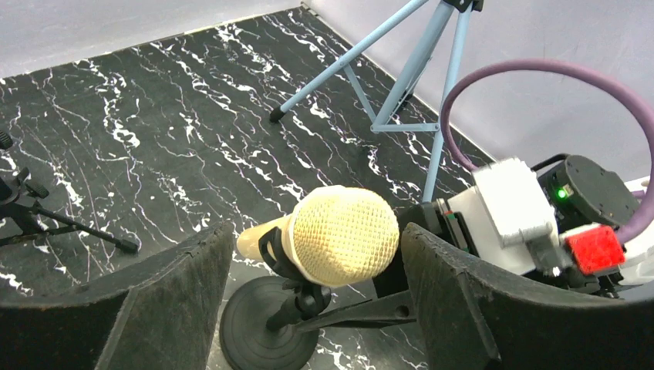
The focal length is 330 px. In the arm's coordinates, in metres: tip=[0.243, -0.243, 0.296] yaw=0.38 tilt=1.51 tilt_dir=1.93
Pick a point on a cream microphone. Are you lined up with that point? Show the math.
Cream microphone: at (339, 229)
Going straight down, the gripper lands at: (315, 227)
Error right in the picture ≈ 0.006 m
Error up in the picture ≈ -0.006 m
Picture right, in the arm's axes = (cos(yaw), sin(yaw)) = (cos(0.38), sin(0.38)) = (0.929, 0.371)
Picture up, in the arm's axes = (-sin(yaw), cos(yaw)) = (-0.371, 0.929)
Move = error right × picture right + error up × picture up = 0.006 × (0.929, 0.371) + (-0.006) × (-0.371, 0.929) = (0.008, -0.003) m
Goal = tip + move = (0.243, -0.243) + (0.008, -0.003) = (0.251, -0.246) m
Length of the move = √(0.008² + (-0.003)²) = 0.009 m
Lined up (within 0.02 m)? 0.009 < 0.02, so yes
